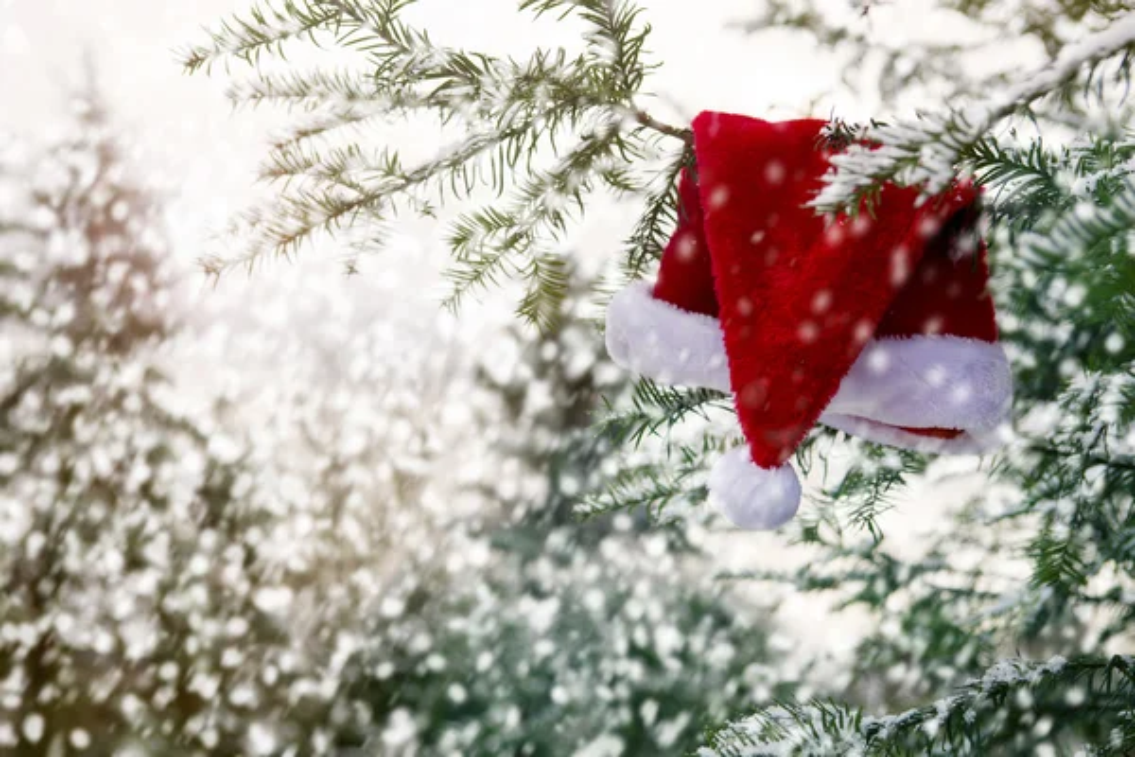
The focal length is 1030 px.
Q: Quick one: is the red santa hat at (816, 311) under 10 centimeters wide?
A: no
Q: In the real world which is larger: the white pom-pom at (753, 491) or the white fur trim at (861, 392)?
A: the white fur trim
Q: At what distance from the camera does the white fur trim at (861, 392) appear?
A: about 71.4 centimeters
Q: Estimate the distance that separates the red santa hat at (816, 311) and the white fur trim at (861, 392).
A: about 8.2 centimeters
